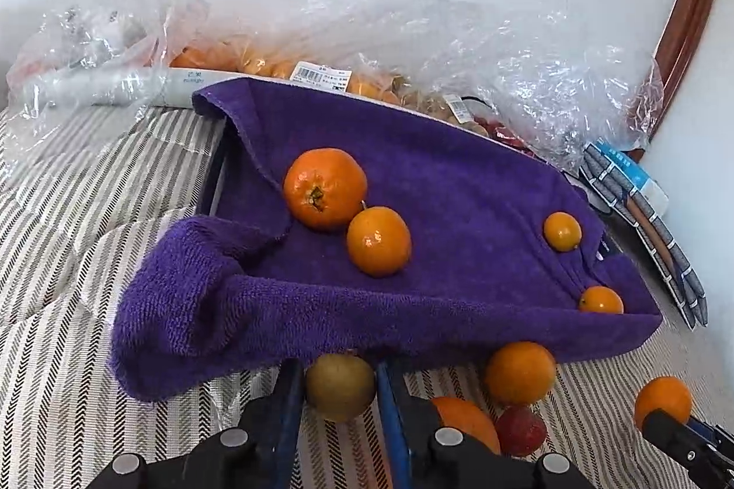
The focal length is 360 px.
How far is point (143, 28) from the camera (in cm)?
17.8
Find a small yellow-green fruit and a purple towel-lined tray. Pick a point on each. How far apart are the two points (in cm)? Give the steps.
Small yellow-green fruit: at (340, 393), depth ≈ 11.5 cm
Purple towel-lined tray: at (462, 188), depth ≈ 27.5 cm
Offset across the image ≈ 15.0 cm
Depth offset = 27.5 - 11.5 = 16.0 cm
Distance = √(offset across the image² + depth offset²) = √(15.0² + 16.0²) = 21.9 cm
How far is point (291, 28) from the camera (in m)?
0.319
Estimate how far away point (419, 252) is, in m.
0.204
